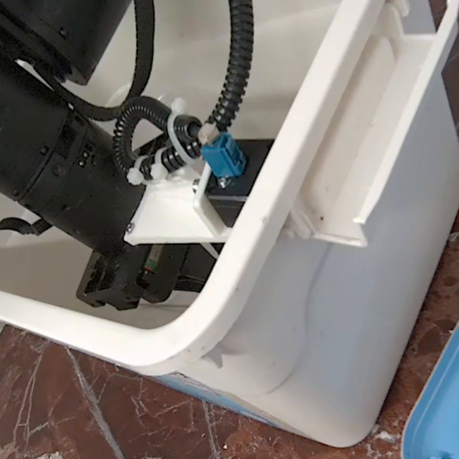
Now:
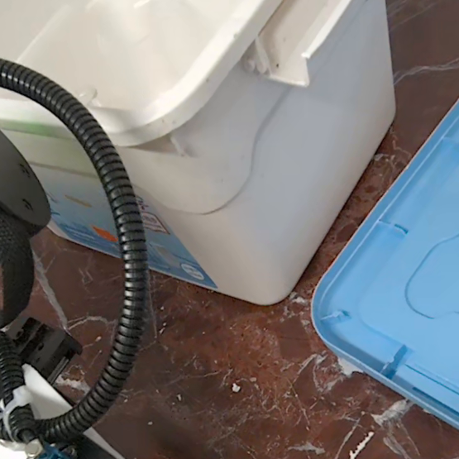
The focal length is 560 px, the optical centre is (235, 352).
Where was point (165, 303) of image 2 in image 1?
[228, 441]
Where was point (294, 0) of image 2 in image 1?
[334, 138]
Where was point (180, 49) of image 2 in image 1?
hidden
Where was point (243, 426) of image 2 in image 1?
out of view
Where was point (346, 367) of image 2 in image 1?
out of view
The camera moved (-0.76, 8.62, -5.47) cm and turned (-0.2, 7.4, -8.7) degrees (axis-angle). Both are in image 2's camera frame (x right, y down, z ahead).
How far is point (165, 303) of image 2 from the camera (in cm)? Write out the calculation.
Same point in image 1: (228, 441)
Lens distortion: small, but non-square pixels can throw off triangulation
Depth by eye ≈ 43.7 cm
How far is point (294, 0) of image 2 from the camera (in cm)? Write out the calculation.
Same point in image 1: (334, 138)
Lens distortion: small, but non-square pixels can throw off triangulation
Depth by eye ≈ 26.5 cm
